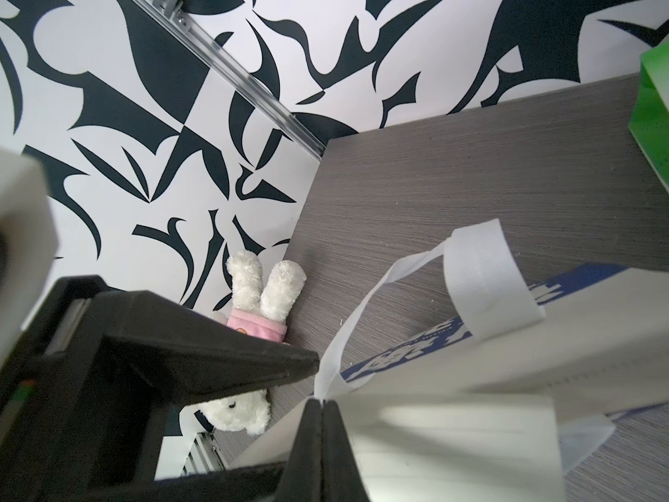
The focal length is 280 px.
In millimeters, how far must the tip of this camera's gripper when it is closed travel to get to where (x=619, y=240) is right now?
336

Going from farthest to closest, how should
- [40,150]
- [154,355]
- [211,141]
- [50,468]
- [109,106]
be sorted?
[211,141], [109,106], [40,150], [154,355], [50,468]

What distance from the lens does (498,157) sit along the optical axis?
0.39 metres

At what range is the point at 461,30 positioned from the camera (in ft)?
1.20

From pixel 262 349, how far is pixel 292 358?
1.3 centimetres

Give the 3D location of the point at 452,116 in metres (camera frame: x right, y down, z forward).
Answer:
(0.193, -0.205, 0.465)

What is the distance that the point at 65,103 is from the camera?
0.44 m

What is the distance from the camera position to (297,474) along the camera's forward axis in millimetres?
64

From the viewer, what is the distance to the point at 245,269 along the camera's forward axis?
55.3 centimetres

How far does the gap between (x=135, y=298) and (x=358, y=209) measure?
1.518ft

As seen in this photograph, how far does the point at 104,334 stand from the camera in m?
0.10

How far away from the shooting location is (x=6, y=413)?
7.9 cm

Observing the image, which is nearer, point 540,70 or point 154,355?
point 154,355

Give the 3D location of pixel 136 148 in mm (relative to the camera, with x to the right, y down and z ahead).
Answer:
(-360, -173, 507)

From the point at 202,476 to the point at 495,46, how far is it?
482mm

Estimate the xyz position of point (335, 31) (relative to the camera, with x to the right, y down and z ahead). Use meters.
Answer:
(0.001, -0.316, 0.436)

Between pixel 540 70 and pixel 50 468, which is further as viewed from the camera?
pixel 540 70

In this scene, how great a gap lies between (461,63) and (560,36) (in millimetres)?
109

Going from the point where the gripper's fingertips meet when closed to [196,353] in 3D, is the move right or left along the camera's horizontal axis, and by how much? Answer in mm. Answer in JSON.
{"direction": "left", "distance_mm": 50}

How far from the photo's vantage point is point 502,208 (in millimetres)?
362

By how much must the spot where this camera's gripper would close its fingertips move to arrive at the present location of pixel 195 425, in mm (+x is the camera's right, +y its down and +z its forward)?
(-321, 323, 544)

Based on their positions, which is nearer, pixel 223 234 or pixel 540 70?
pixel 540 70

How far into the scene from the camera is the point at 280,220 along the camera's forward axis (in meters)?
0.72

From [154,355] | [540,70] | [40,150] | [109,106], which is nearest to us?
[154,355]

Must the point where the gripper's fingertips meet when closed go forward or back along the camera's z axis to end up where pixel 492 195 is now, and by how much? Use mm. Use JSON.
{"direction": "forward", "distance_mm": 280}

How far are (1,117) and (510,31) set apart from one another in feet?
2.30

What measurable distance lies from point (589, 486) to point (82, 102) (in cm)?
77.5
